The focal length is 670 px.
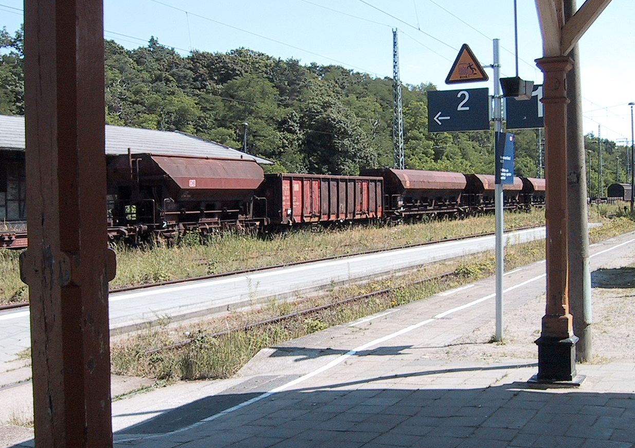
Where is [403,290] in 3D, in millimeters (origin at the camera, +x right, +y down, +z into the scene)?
(1709, 1319, 13445)

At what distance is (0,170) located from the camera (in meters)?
24.3

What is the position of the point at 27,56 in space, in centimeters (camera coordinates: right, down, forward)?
(-95, -55, 218)

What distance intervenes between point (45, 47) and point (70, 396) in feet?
3.67

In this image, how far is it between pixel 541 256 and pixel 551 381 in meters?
15.1

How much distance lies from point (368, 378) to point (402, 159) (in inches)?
1187

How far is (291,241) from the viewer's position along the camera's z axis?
23.6 m

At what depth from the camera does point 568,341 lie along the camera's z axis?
569 centimetres

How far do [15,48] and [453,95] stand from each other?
191 ft

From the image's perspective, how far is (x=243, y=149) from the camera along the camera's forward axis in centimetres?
4983

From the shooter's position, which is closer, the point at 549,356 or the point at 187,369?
the point at 549,356

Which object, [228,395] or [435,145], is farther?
[435,145]

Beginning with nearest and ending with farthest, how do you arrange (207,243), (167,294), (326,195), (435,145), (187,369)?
(187,369) < (167,294) < (207,243) < (326,195) < (435,145)

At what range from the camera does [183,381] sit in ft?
24.7

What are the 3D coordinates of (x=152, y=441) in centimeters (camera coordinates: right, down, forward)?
(-118, 155, 479)

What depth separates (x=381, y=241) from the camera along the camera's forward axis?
85.7ft

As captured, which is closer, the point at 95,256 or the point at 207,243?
the point at 95,256

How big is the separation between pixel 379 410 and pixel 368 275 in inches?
438

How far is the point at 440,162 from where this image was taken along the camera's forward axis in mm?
62665

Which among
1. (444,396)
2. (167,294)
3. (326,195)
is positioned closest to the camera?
(444,396)

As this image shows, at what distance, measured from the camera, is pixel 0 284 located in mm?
13182

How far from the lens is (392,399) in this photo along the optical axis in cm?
545

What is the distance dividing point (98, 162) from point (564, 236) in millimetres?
4818
